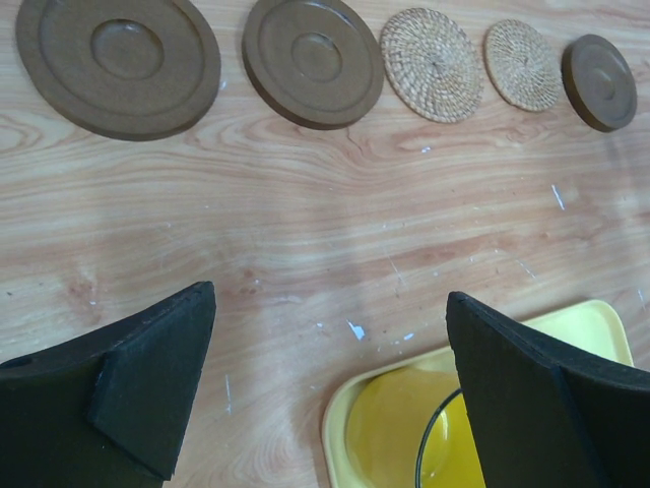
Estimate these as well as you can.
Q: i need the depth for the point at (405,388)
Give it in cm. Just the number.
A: 22.7
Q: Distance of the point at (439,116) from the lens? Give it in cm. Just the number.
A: 33.4
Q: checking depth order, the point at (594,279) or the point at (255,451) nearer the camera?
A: point at (255,451)
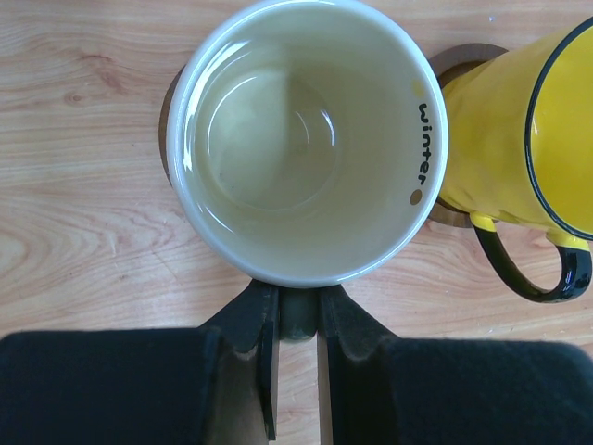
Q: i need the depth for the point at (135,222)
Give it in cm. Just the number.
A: 19.2
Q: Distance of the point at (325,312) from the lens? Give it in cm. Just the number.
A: 9.2
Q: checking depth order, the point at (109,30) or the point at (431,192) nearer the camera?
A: point at (431,192)
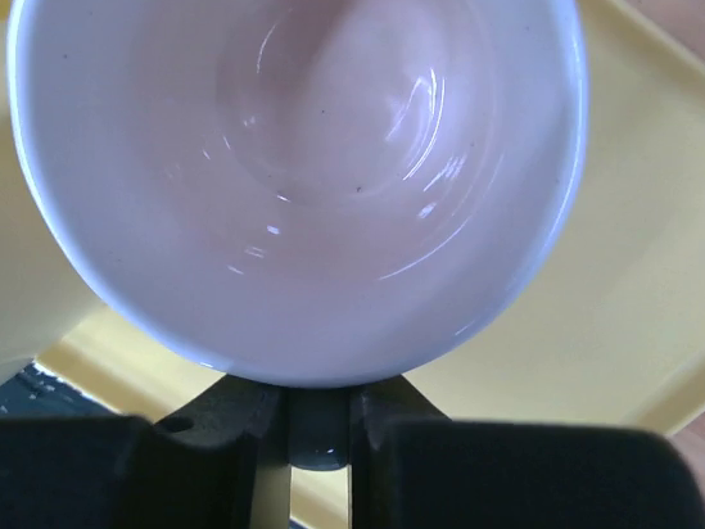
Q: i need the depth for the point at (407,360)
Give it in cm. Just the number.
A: 9.0
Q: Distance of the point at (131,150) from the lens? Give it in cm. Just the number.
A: 9.8
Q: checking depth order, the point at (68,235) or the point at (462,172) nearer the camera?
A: point at (68,235)
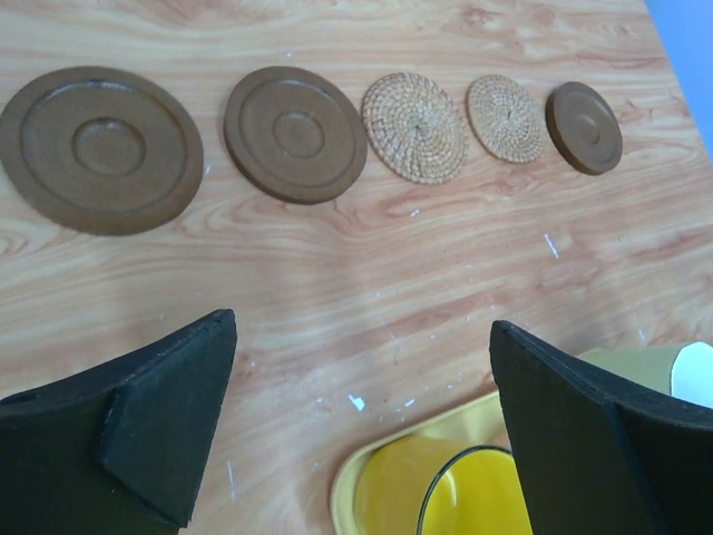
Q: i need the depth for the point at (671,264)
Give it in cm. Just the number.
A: 50.5
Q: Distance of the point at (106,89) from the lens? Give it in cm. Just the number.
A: 27.1
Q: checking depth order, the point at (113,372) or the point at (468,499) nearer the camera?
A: point at (113,372)
